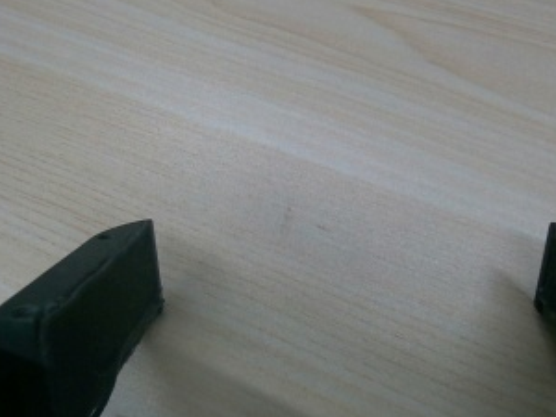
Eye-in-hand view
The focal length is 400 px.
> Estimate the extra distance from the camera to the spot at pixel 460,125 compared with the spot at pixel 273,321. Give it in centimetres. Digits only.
2.2
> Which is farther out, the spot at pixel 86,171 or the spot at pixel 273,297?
spot at pixel 86,171
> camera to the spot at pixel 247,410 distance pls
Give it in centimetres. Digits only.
9.1
